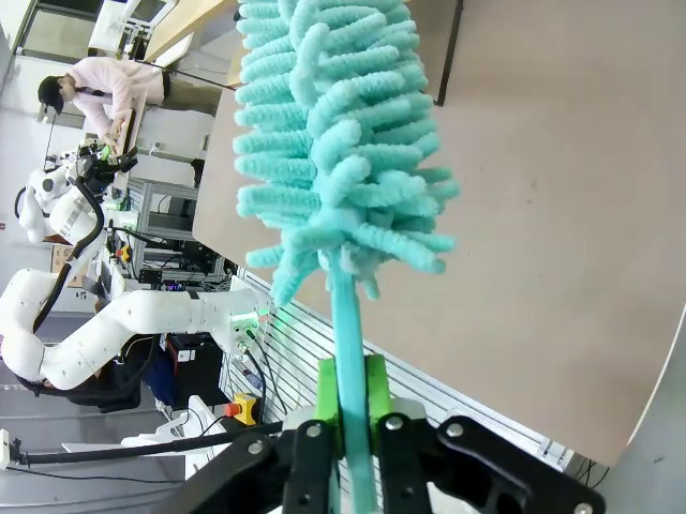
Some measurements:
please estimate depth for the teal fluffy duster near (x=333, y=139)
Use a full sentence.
The camera sees the teal fluffy duster near (x=333, y=139) at a depth of 4.1 in.
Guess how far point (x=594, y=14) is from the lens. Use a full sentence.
From where the picture was taken, point (x=594, y=14) is about 13.6 in away.
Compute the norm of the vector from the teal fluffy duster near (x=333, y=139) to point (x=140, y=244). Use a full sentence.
The distance from the teal fluffy duster near (x=333, y=139) to point (x=140, y=244) is 86.4 in.
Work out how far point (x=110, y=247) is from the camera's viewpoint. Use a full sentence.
The z-distance from the camera to point (x=110, y=247) is 87.7 in.
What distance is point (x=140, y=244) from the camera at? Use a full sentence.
Measured from the camera, point (x=140, y=244) is 79.0 in away.
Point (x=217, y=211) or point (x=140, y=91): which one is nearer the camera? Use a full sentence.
In the comparison between point (x=217, y=211) and point (x=140, y=91), the closer to the camera is point (x=217, y=211).
